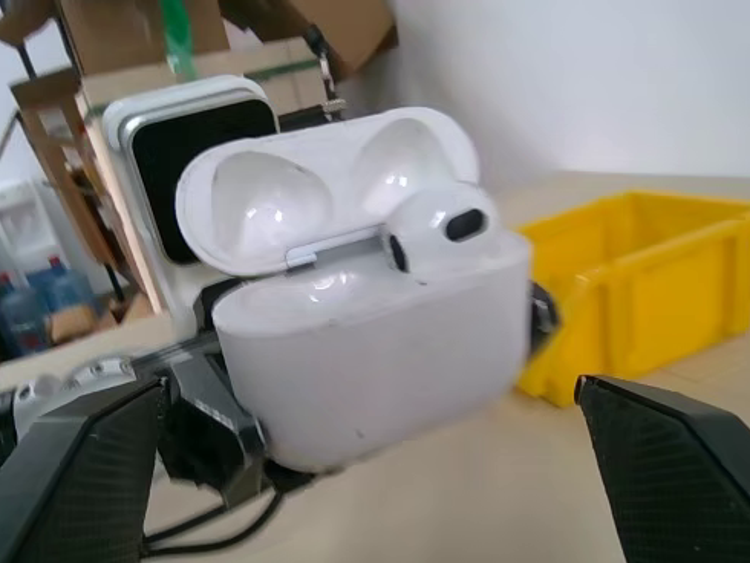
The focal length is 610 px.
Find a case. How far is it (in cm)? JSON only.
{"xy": [355, 352], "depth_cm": 9.3}
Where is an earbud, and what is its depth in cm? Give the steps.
Pixel: (443, 228)
Edges: (382, 245), (498, 216)
Span in pixels = √((498 − 382)² + (245 − 216)²) = 120 px
Physical span ≈ 1.9 cm
Distance from the camera = focal length × physical span / span in pixels = 610 × 1.9 / 120 = 9.7 cm
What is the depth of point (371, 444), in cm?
10.1
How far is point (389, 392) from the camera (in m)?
0.098
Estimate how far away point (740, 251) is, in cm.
34.9
